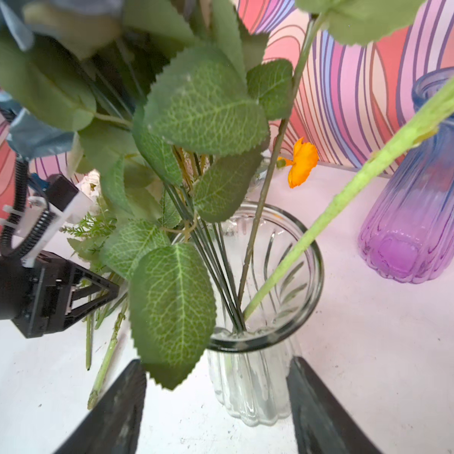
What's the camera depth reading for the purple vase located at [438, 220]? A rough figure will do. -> 27 centimeters
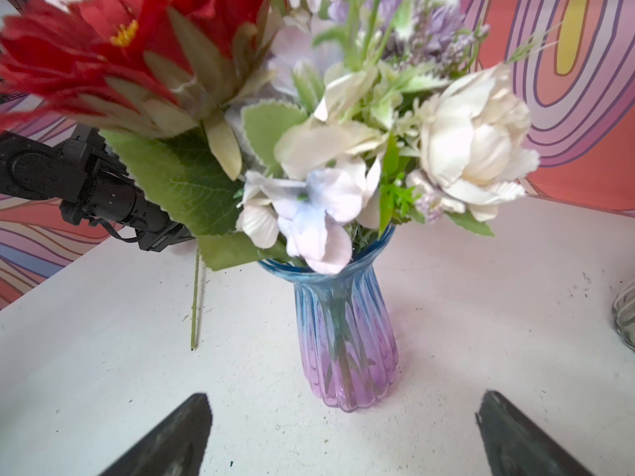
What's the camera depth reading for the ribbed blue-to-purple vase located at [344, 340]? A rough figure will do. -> 23 centimeters
